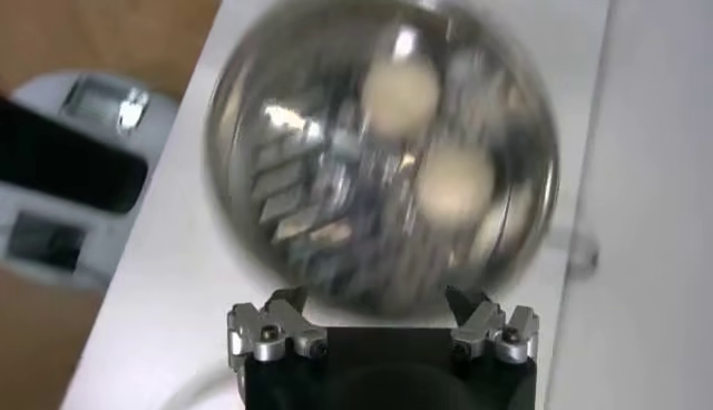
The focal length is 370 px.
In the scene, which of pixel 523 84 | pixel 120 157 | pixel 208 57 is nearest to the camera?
pixel 523 84

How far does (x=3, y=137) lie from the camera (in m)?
0.694

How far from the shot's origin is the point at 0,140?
2.268 ft

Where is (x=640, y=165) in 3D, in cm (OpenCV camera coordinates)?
(42.9, -6.7, 56.2)

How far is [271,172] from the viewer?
35.1 centimetres

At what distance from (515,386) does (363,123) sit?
0.937 ft

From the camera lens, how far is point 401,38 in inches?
14.09

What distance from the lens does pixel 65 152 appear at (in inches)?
32.02

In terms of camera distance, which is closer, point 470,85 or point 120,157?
point 470,85

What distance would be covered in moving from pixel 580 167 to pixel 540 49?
20.0 cm

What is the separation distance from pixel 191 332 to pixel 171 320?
1.12 inches

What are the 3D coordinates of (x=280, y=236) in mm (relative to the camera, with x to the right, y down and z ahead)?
(-75, 26, 345)

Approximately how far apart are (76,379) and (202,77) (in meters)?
0.407

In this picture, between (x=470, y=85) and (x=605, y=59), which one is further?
(x=605, y=59)

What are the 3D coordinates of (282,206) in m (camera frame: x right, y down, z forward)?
(-0.074, -0.003, 0.350)

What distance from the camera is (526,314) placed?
166 millimetres

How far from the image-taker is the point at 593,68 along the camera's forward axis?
597 mm

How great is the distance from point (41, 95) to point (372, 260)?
1.141 metres

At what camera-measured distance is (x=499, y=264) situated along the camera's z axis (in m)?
0.311

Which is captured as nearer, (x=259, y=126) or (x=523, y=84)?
(x=523, y=84)

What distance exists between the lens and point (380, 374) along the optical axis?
13.2cm

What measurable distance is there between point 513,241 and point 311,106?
225 mm

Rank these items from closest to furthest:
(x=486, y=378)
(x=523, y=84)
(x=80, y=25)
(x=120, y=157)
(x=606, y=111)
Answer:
(x=486, y=378) < (x=523, y=84) < (x=606, y=111) < (x=120, y=157) < (x=80, y=25)
